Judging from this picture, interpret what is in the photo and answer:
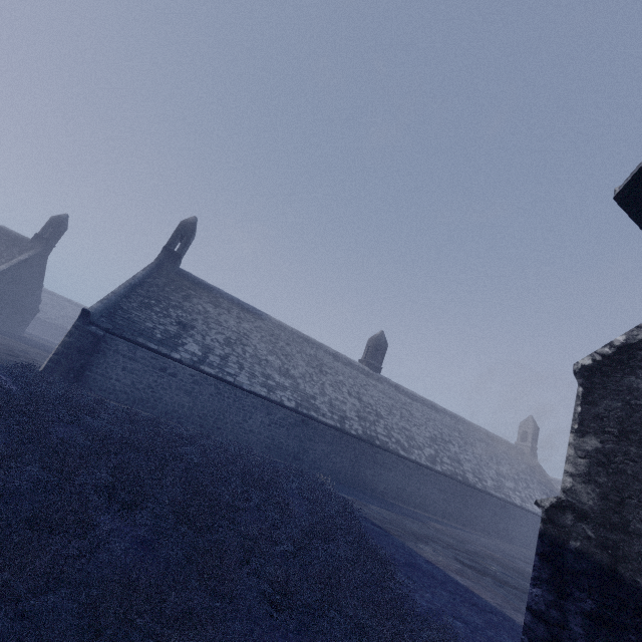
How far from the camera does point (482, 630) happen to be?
559 centimetres

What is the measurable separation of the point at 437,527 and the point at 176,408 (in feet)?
49.6

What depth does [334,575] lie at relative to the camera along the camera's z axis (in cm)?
394

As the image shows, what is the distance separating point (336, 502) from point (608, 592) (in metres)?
6.67

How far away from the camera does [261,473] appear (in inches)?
369

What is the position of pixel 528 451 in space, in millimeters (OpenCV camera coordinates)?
(23332, 14745, 36156)

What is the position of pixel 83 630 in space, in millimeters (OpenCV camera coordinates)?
(-1578, 2058, 2135)

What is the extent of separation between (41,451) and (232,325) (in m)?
17.2

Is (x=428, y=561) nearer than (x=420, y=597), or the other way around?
(x=420, y=597)

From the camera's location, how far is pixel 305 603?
3.68 meters

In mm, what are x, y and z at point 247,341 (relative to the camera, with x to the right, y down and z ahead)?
(-4874, 1359, 21219)

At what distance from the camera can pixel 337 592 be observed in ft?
13.2

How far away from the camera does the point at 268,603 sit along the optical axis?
362 centimetres

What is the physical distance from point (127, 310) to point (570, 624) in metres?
19.1

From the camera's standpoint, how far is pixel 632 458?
3.65m

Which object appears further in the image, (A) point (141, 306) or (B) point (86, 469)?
(A) point (141, 306)

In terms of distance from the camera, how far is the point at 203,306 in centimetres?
2133

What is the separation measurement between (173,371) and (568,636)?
54.4 feet

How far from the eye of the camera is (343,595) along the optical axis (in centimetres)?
380

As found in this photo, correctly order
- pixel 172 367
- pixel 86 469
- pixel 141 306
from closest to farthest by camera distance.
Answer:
pixel 86 469, pixel 172 367, pixel 141 306

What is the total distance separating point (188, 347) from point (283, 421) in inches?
267

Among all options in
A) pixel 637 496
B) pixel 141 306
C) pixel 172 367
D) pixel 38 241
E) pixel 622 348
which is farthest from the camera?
pixel 38 241

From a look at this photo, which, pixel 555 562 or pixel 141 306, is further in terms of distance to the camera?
pixel 141 306
